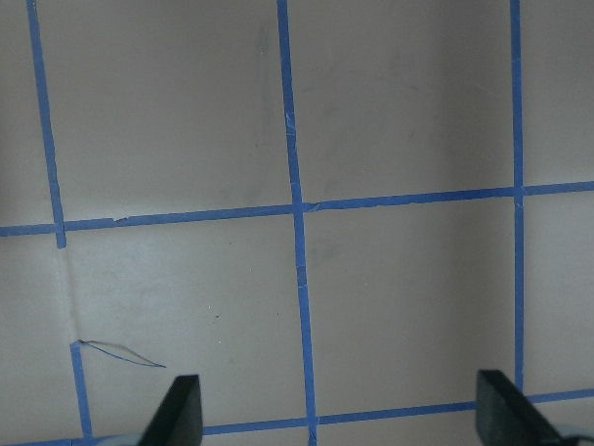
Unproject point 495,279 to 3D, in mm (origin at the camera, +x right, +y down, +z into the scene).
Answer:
(219, 62, 499)

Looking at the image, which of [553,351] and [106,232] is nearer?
[106,232]

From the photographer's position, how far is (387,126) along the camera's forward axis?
1.544 ft

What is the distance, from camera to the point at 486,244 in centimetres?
49.3

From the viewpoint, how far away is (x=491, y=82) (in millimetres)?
469

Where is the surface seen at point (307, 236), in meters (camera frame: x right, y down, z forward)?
(0.011, 0.014, 0.483)

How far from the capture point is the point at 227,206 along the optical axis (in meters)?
0.476

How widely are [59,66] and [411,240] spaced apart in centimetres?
40.0

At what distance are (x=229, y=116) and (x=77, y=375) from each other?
32.1cm

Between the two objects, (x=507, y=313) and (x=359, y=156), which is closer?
(x=359, y=156)

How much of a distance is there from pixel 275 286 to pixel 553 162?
1.072 ft

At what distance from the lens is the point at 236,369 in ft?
1.641

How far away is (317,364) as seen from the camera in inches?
19.82

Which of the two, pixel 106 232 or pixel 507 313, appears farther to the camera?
pixel 507 313

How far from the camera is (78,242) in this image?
47.4 centimetres

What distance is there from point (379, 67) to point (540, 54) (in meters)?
0.170

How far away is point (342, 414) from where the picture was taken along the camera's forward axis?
0.513m

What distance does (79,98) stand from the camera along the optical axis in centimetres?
45.4

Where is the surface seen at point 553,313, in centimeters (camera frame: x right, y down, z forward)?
(28.8, 10.2, 50.7)

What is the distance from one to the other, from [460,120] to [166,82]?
0.998 feet

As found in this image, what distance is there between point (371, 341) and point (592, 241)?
26.8cm
